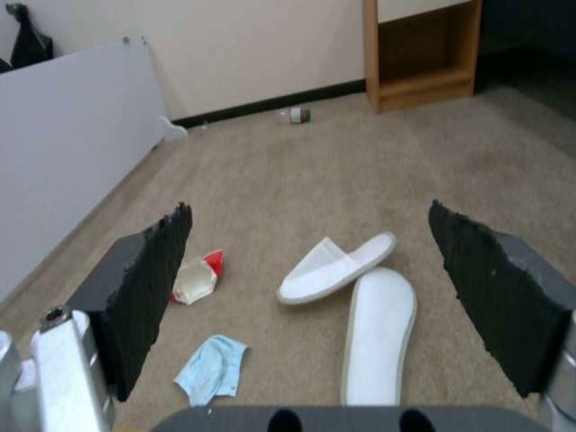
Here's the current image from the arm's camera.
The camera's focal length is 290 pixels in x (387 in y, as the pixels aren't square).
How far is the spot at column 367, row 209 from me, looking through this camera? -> 80.1 cm
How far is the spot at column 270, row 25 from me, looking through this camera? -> 145.2 cm
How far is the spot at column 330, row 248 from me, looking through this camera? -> 60.5 cm
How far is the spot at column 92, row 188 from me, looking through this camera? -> 111.4 cm
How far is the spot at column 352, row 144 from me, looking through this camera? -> 110.4 cm
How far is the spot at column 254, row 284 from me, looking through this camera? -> 68.2 cm
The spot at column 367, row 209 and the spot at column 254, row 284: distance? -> 34.3 cm
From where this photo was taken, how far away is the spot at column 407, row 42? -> 135.2 cm
